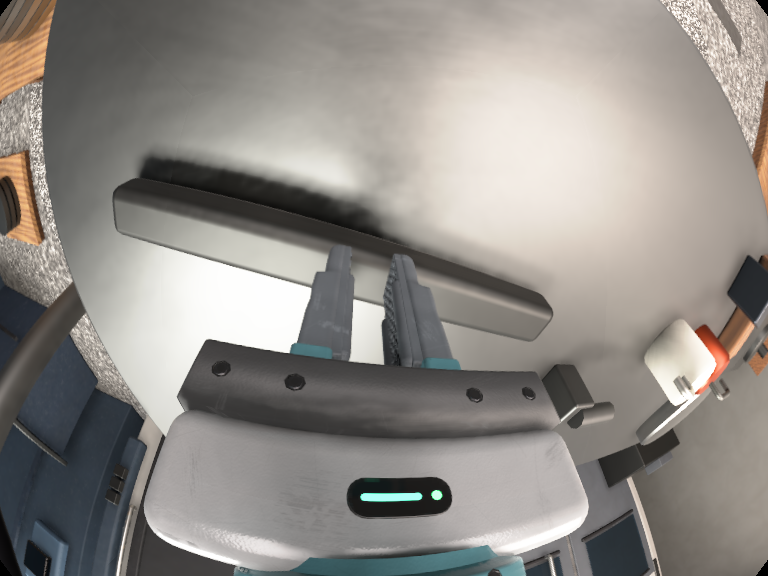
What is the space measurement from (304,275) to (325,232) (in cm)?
2.6

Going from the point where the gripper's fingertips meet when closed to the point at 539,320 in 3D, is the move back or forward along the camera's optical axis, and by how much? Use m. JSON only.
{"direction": "forward", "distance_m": 0.029}

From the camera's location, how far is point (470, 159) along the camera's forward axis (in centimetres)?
14.6

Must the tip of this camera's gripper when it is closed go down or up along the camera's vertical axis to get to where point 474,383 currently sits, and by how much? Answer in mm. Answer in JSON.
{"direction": "down", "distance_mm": 33}

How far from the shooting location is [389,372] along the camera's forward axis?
0.219 ft

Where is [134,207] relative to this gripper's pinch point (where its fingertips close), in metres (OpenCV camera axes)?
(-0.139, -0.039, -0.036)

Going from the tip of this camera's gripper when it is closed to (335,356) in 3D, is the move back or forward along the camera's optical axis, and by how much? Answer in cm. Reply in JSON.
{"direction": "back", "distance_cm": 7.1}

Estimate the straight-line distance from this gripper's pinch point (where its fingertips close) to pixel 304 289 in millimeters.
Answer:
63

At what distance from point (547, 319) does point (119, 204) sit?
29.8 centimetres

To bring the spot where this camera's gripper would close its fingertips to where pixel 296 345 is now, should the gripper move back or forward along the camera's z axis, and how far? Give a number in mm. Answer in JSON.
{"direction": "back", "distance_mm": 75}

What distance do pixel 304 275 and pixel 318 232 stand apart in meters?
0.025

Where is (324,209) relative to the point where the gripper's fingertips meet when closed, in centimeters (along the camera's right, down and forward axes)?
(-2.7, -3.8, 0.8)

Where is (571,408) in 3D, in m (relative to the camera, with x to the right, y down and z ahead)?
(0.189, 0.121, 0.224)

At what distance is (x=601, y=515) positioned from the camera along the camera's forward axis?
1.742 m

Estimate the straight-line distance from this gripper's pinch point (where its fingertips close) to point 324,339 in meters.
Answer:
0.074

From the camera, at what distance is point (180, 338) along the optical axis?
0.221 metres

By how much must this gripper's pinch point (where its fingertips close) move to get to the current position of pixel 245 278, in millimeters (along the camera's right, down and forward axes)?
(-90, 2, 33)

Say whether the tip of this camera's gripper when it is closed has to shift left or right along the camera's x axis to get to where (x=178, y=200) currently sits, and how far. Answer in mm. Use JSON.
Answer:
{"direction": "left", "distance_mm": 106}

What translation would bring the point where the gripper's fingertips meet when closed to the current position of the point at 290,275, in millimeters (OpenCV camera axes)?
(-43, 1, -2)

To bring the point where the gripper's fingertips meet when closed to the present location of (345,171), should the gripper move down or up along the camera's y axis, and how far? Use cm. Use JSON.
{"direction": "up", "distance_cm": 5.7}
